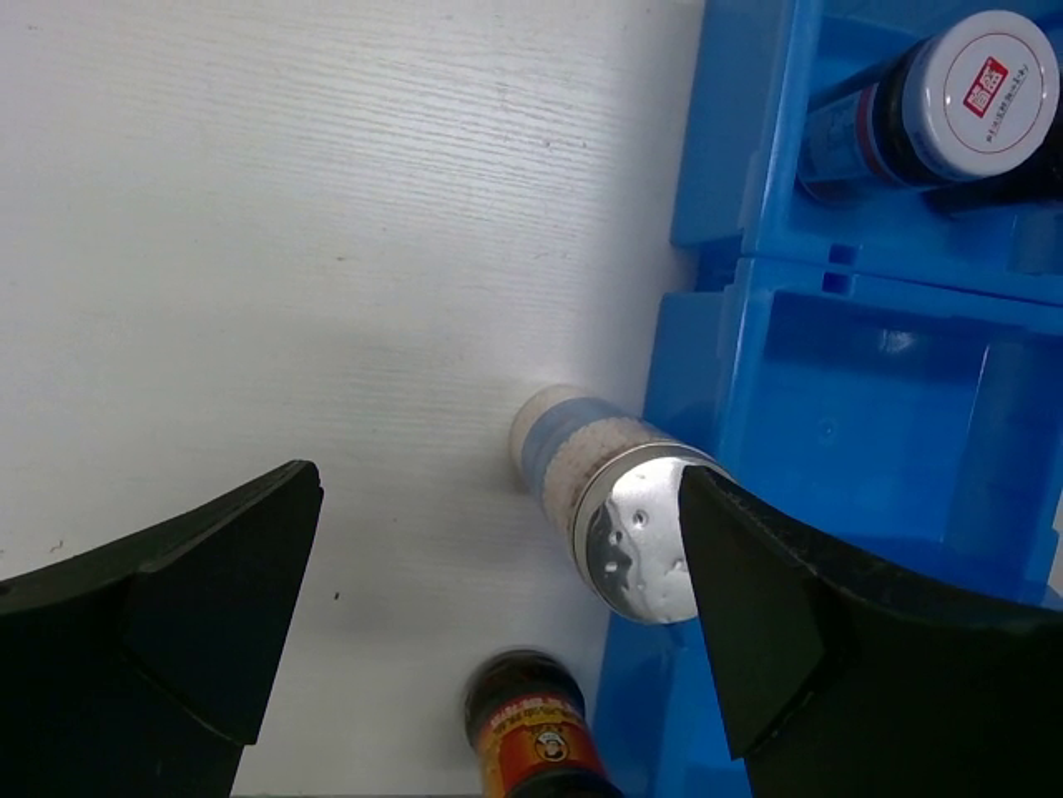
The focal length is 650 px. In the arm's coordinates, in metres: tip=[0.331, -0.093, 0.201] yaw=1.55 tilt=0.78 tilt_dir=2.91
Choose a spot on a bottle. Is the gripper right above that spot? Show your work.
Bottle: pixel (960, 108)
Spot straight below the gripper: (436, 390)
Offset right in the image ≈ 0.197 m
Offset up in the image ≈ 0.117 m
Image right, in the arm's axes = (cos(yaw), sin(yaw)) = (cos(1.55), sin(1.55)) = (0.021, 1.000)
Image up, in the arm's axes = (-sin(yaw), cos(yaw)) = (-1.000, 0.021)
Move = offset right * image right + offset up * image up = 0.197 * (0.021, 1.000) + 0.117 * (-1.000, 0.021) = (-0.113, 0.199) m
Target = tip + move = (0.331, -0.093) + (-0.113, 0.199) = (0.218, 0.106) m
Length of the move = sqrt((-0.113)^2 + 0.199^2) = 0.229 m
Lined up (within 0.02 m)? 0.229 >= 0.02, so no
